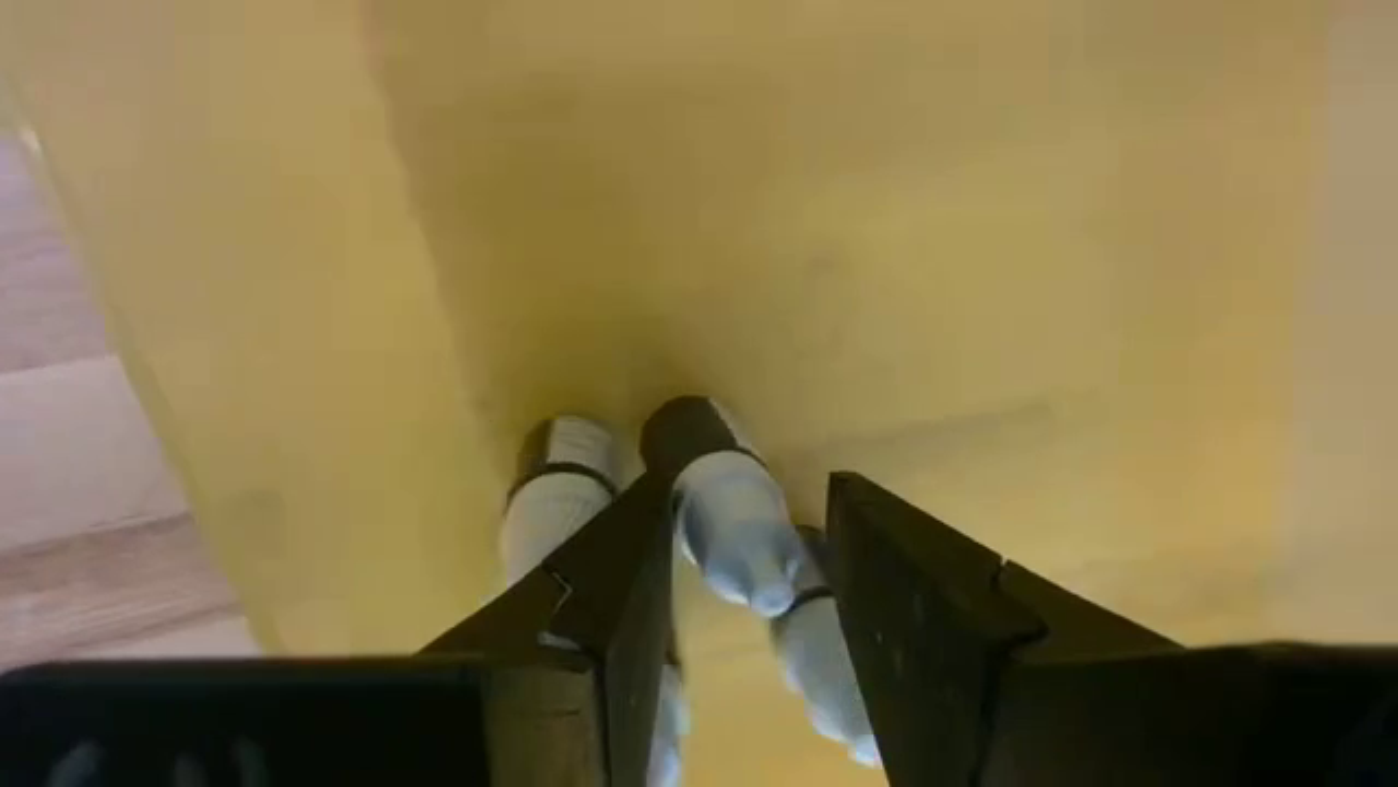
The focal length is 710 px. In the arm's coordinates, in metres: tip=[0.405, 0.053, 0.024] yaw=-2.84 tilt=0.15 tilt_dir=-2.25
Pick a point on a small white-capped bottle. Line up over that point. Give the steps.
Small white-capped bottle: at (726, 521)
Where the gripper would land: (764, 513)
Gap right in the picture: about -0.007 m
Gap up in the picture: about 0.001 m
Picture right, in the arm's axes = (cos(yaw), sin(yaw)) = (cos(-2.84), sin(-2.84)) = (-0.955, -0.297)
Picture up, in the arm's axes = (-sin(yaw), cos(yaw)) = (0.297, -0.955)
Move = gap right * picture right + gap up * picture up = -0.007 * (-0.955, -0.297) + 0.001 * (0.297, -0.955) = (0.007, 0.001) m
New position = tip + move = (0.405, 0.053) + (0.007, 0.001) = (0.412, 0.054) m
Length of the move = sqrt(0.007^2 + 0.001^2) = 0.007 m
Lined up to begin with (within 0.02 m)? 0.007 < 0.02, so yes
